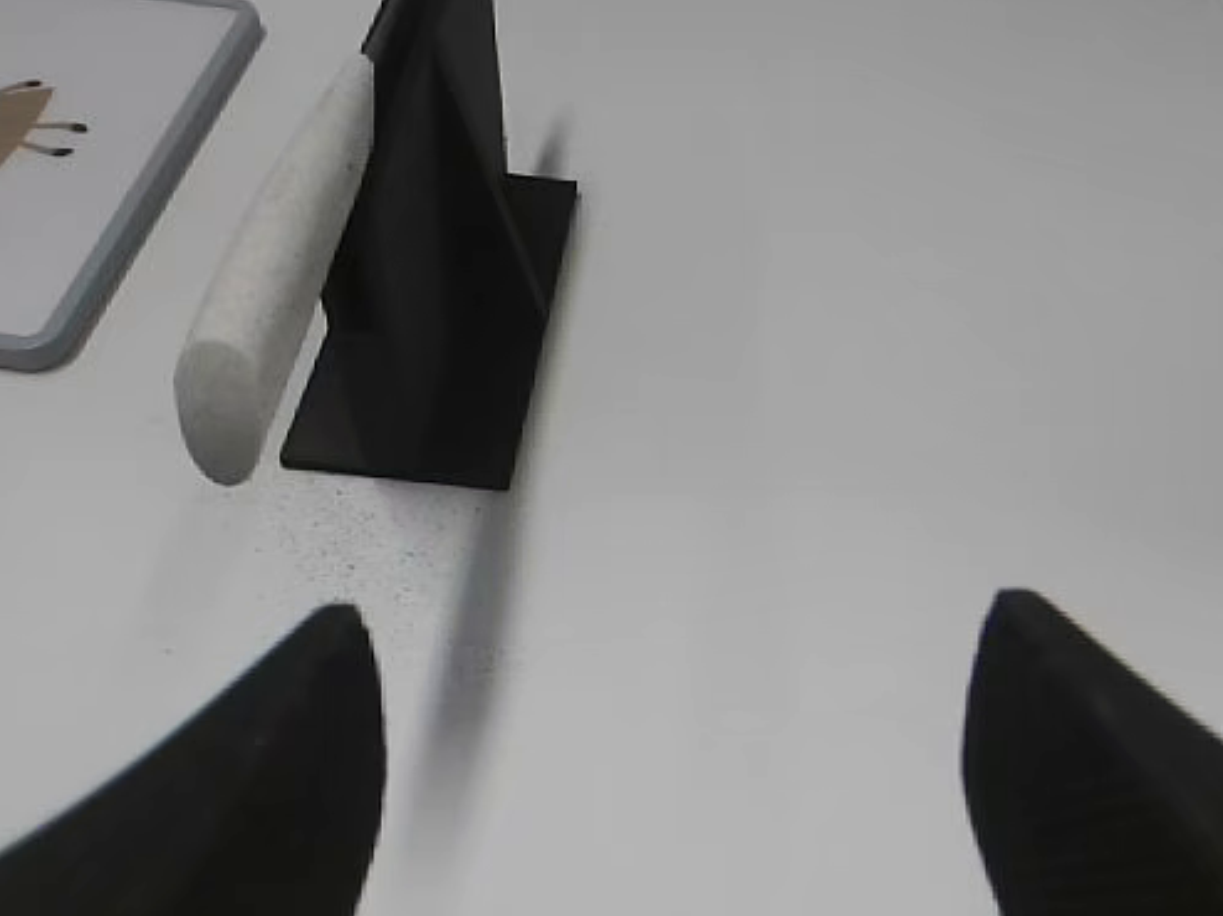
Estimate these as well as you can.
What's the grasp width for the white handle located at [258, 308]? A rough figure will do.
Answer: About 21 mm
